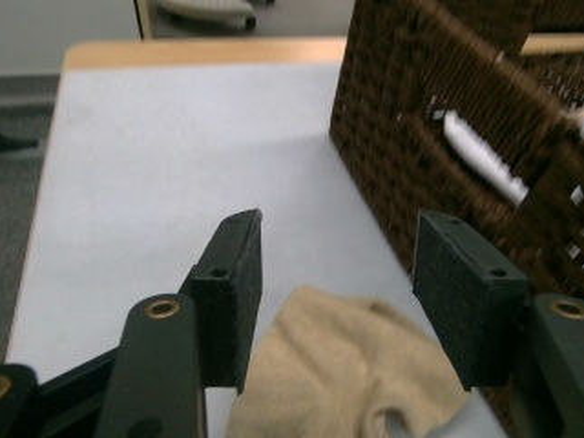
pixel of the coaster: not visible
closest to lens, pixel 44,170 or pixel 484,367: pixel 484,367
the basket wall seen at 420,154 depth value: 20.5 centimeters
